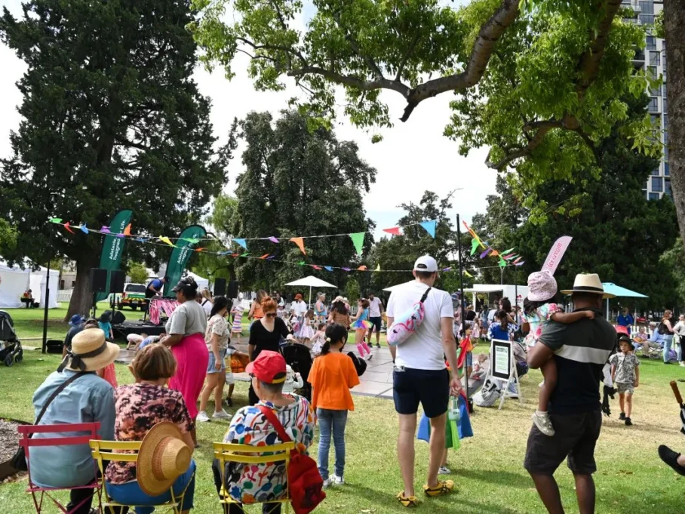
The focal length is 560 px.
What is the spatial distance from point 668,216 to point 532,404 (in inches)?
1047

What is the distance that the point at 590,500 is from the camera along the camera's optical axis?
11.2 ft

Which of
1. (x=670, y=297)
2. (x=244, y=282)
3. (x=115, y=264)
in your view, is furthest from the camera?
(x=244, y=282)

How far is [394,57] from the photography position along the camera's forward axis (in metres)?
8.08

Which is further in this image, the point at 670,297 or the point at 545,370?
the point at 670,297

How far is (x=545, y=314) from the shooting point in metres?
3.80

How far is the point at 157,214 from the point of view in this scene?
23.2 meters

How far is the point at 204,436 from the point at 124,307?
108 feet

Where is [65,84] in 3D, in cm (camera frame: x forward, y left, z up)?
(2188, 1100, 682)

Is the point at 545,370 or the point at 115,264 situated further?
the point at 115,264

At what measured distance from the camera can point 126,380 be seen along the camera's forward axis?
9481 mm

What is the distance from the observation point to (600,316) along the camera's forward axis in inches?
137

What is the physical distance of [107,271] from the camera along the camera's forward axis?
14.5 meters

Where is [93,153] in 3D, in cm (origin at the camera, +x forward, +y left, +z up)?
(2252, 1018, 422)

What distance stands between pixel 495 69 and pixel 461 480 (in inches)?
223

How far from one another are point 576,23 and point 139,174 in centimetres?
2186

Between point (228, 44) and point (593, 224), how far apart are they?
2828cm

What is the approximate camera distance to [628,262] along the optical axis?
31647 mm

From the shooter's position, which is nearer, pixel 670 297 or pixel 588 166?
pixel 588 166

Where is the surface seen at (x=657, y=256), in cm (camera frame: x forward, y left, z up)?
(3158, -1776, 4)

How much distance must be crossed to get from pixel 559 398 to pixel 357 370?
6.94ft

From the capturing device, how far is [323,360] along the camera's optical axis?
4.79 m

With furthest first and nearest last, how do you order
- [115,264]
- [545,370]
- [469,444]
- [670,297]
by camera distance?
[670,297], [115,264], [469,444], [545,370]
